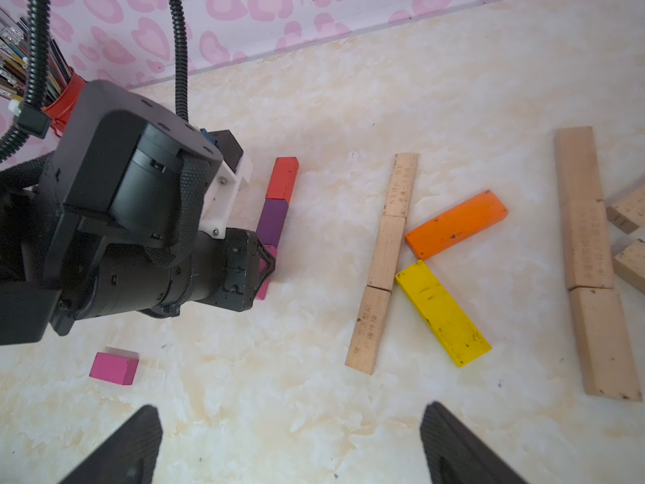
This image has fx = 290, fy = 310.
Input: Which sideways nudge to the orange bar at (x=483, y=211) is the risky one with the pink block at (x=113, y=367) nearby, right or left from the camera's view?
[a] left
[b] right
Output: a
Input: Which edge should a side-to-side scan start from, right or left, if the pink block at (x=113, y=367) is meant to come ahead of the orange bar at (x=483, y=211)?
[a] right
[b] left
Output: b
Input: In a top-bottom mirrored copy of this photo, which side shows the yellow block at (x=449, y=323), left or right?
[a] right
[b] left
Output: a
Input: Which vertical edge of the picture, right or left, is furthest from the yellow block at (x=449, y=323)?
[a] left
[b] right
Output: a
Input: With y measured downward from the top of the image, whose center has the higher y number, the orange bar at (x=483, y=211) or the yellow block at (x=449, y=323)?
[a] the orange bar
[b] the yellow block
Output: b
